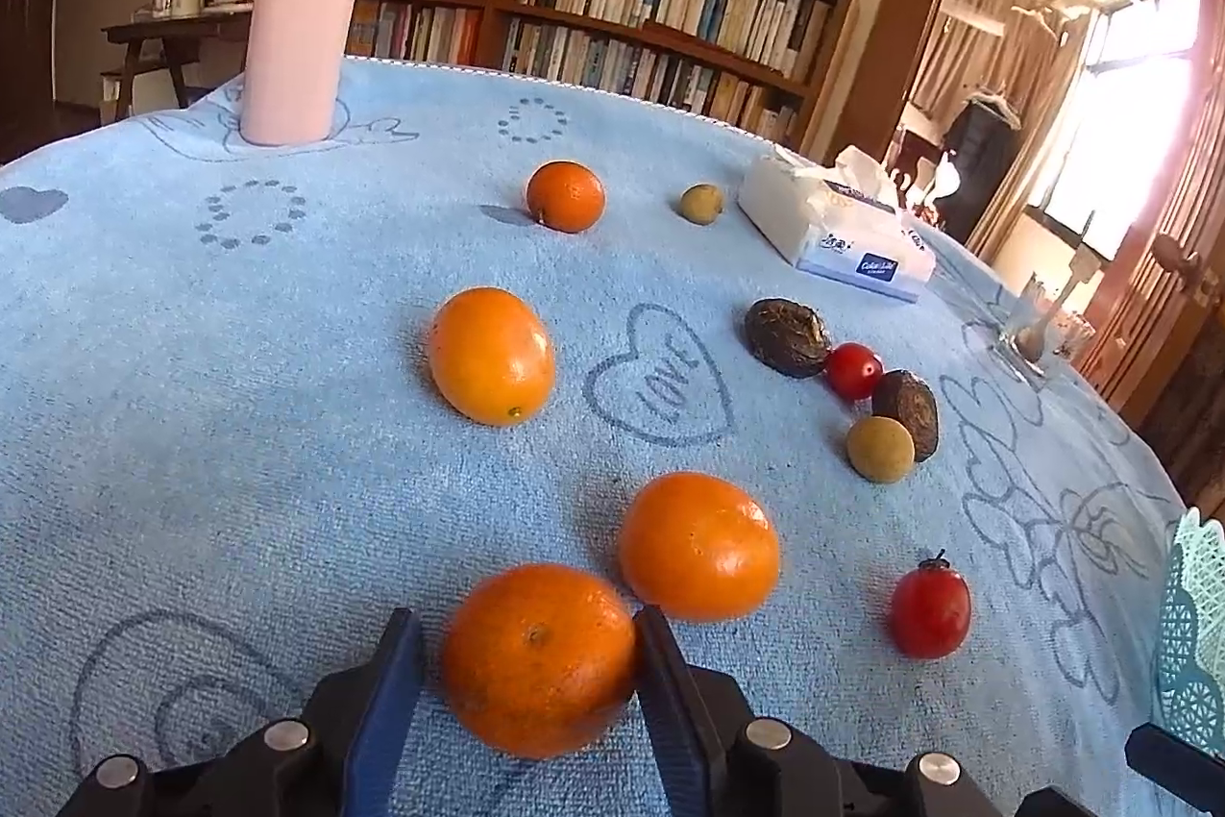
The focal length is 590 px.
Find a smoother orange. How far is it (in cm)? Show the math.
Position in the image: (486, 346)
Endpoints: (459, 294), (521, 419)
Apparent span = √((521 - 459)² + (419 - 294)²) = 140 px
Actual span ≈ 4.1 cm
Depth = focal length · actual span / apparent span = 590 · 4.1 / 140 = 17.3 cm
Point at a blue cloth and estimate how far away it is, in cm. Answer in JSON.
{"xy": [112, 458], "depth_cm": 12.8}
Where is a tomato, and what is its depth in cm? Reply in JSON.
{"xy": [929, 606], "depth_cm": 14.1}
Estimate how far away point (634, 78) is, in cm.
114.1
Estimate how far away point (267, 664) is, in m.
0.112
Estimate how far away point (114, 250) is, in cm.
17.4
